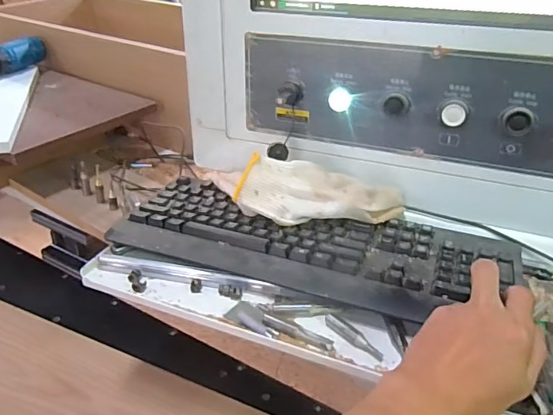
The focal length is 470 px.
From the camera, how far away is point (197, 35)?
1.959ft

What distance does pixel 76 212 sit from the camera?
28.47 inches

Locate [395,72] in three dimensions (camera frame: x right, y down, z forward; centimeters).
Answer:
(13.5, -15.3, 53.5)

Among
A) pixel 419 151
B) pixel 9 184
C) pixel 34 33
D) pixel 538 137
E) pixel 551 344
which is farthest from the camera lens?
pixel 34 33

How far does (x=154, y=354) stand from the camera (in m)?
0.72

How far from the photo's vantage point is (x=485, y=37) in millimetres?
489

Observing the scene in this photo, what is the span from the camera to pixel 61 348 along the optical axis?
0.66m

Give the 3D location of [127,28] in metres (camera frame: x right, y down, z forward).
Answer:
(-0.445, -0.534, 1.413)

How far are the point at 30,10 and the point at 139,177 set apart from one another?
0.72 metres

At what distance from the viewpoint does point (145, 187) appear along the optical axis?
0.79m

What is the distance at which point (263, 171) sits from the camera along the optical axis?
22.00 inches

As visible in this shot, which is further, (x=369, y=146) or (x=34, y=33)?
(x=34, y=33)

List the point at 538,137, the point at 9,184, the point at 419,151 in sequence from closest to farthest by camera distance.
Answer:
the point at 538,137 → the point at 419,151 → the point at 9,184

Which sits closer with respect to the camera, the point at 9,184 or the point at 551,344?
the point at 551,344

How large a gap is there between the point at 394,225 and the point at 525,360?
0.757ft

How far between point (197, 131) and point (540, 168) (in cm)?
43.2

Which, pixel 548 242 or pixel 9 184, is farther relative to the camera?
pixel 9 184

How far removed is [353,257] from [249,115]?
247 millimetres

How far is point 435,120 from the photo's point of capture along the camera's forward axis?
539 millimetres

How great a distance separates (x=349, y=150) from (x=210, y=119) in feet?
0.65

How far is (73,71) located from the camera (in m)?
1.02

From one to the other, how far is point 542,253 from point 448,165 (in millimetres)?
144

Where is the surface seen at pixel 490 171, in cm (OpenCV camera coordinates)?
(24.7, -4.1, 54.7)
